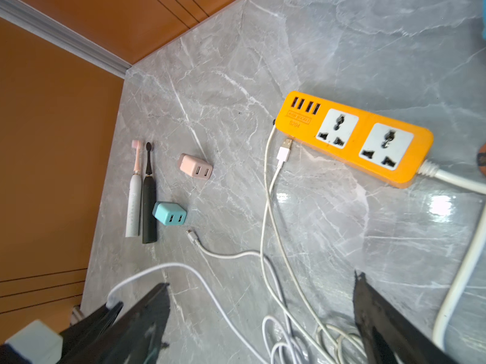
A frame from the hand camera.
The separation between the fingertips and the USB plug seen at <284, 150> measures 0.204 m.
